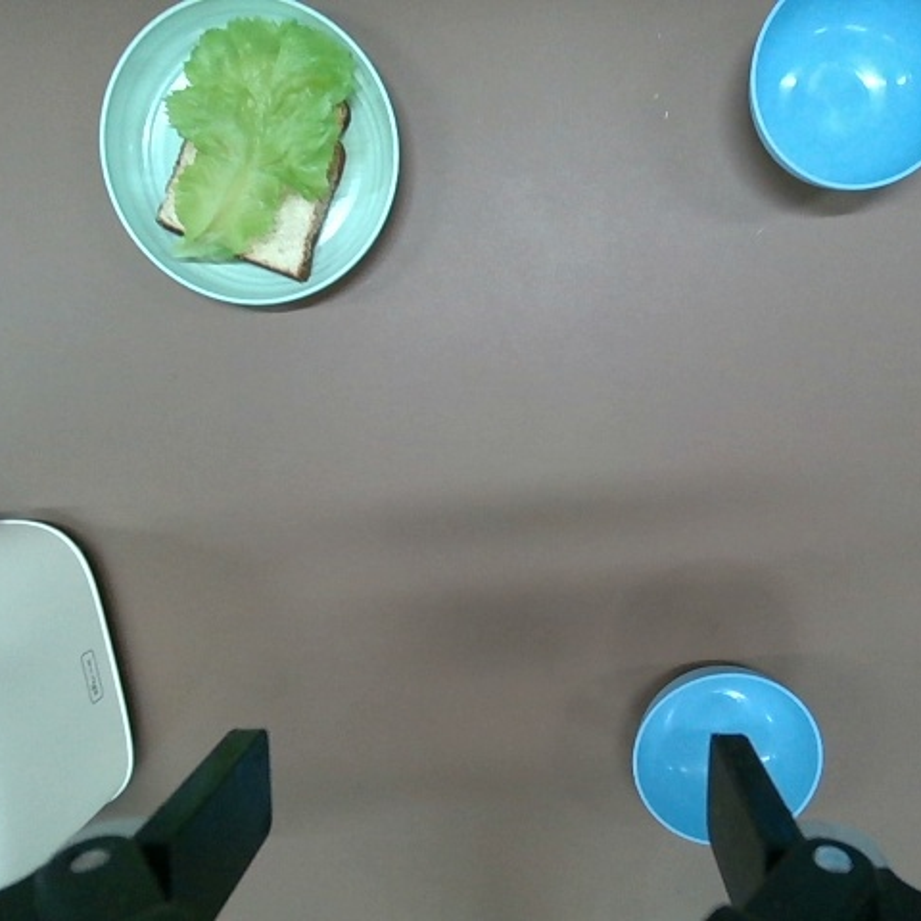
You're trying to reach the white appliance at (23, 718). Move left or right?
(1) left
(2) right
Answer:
1
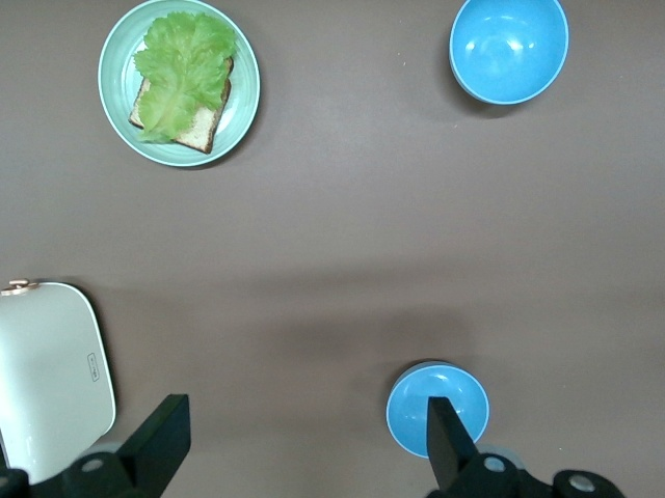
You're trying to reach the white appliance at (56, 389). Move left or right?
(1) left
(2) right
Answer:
1
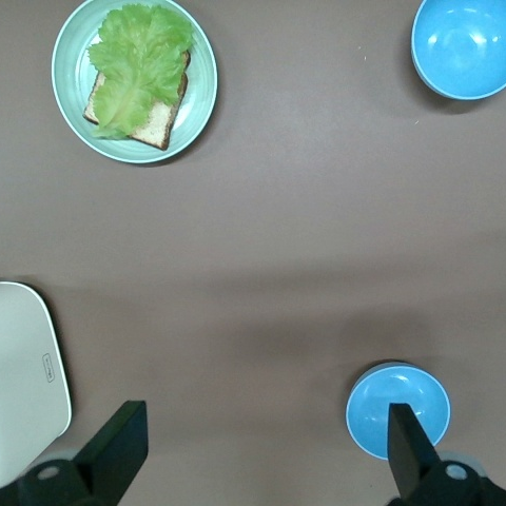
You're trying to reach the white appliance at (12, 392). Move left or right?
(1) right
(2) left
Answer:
2
